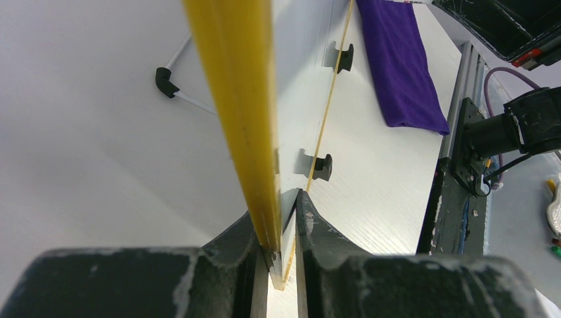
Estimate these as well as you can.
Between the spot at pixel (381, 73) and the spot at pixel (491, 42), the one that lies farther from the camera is the spot at pixel (381, 73).
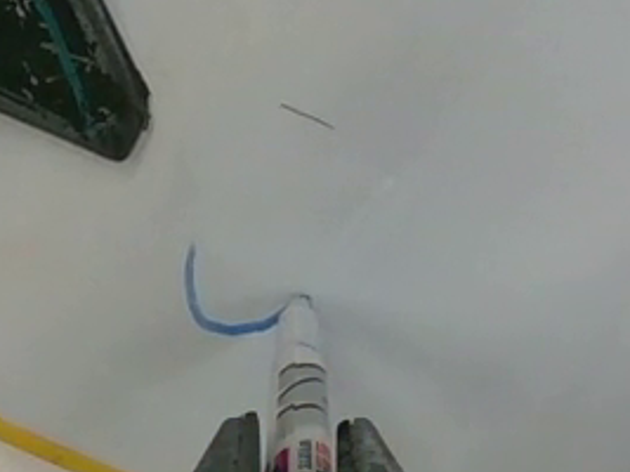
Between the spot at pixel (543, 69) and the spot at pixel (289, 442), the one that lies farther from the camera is the spot at pixel (543, 69).
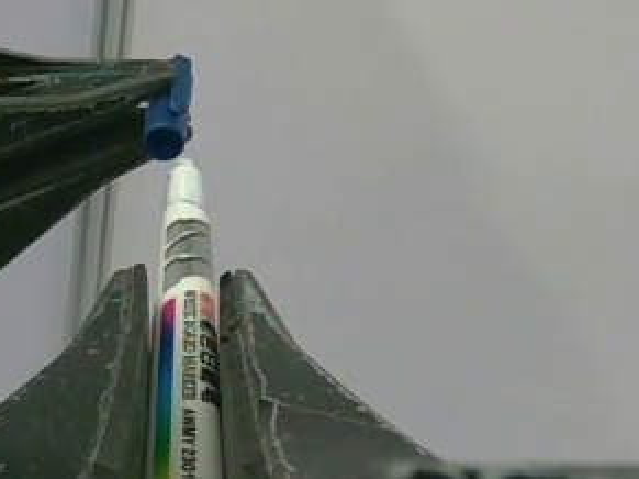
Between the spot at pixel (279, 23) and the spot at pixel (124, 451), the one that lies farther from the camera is the spot at pixel (279, 23).
